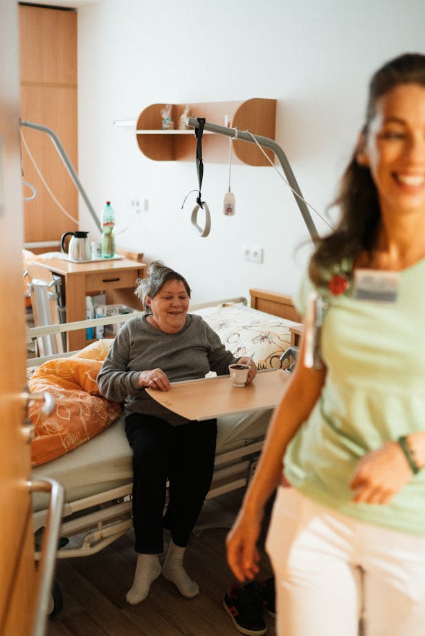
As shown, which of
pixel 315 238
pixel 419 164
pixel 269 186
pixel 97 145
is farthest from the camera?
pixel 97 145

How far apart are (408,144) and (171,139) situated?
3772 millimetres

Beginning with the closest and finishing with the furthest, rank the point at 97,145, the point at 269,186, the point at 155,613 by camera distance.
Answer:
the point at 155,613, the point at 269,186, the point at 97,145

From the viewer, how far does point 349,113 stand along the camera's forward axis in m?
3.47

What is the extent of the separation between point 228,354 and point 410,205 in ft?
6.00

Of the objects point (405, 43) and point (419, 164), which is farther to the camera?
point (405, 43)

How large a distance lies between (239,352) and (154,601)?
1146mm

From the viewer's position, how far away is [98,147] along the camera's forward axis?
5.58 metres

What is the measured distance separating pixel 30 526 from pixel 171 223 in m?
3.46

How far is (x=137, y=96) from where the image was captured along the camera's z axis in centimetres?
501

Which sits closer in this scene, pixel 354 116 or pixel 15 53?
pixel 15 53

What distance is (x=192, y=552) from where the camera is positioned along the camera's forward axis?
106 inches

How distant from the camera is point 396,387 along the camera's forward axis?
1053 millimetres

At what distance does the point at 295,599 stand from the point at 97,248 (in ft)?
12.8

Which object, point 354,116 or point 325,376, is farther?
point 354,116

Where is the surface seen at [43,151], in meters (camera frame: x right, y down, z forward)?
(-1.33, -1.32, 5.70)

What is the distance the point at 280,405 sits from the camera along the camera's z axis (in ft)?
4.13

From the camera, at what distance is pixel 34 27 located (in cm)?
545

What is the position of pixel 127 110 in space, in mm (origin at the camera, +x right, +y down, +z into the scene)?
(-605, -1479, 5144)

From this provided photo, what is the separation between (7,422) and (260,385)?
1322mm

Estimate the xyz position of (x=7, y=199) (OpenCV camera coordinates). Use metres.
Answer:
(-0.33, -0.19, 1.15)

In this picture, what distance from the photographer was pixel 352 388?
3.58ft

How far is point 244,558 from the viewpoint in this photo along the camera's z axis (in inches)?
50.4
